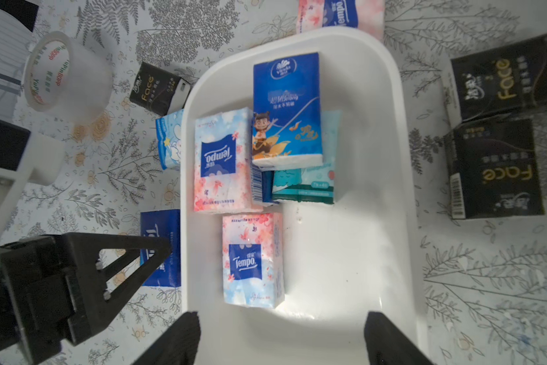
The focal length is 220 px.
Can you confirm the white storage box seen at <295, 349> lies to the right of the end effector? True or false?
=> True.
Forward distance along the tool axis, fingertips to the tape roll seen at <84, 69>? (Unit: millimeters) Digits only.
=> 249
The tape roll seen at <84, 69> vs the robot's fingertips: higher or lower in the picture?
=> Higher.
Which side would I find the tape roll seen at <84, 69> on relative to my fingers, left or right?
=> left
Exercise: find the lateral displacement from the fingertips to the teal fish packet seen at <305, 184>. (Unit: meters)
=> right by 0.018
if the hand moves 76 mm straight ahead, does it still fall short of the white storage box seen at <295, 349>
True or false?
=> False.
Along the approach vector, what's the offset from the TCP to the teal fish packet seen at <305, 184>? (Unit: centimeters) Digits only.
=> 10.3
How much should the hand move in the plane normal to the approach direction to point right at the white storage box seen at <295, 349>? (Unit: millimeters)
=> right by 11, then down by 117
